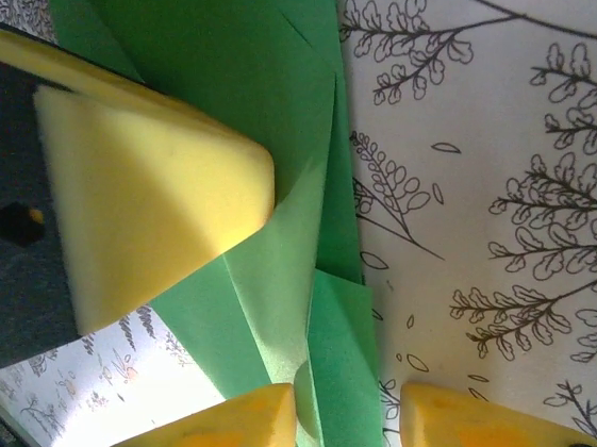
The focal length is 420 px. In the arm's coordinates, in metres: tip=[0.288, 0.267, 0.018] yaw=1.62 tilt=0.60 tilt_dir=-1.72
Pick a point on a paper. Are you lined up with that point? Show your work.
Paper: pixel (263, 73)
Going straight down, the gripper lands at: (355, 394)
Gap right in the image ≈ -0.020 m
Gap up in the image ≈ 0.069 m
Image right, in the arm's axes = (cos(yaw), sin(yaw)) = (cos(1.62), sin(1.62)) = (-0.049, 0.999)
Image up, in the arm's axes = (-sin(yaw), cos(yaw)) = (-0.999, -0.049)
Move = gap right × image right + gap up × image up = -0.020 × (-0.049, 0.999) + 0.069 × (-0.999, -0.049) = (-0.068, -0.023) m
New position = tip + move = (0.288, 0.267) + (-0.068, -0.023) = (0.220, 0.244) m
Length of the move = √((-0.068)² + (-0.023)²) = 0.072 m
Lined up (within 0.02 m)? 0.072 ≥ 0.02, so no
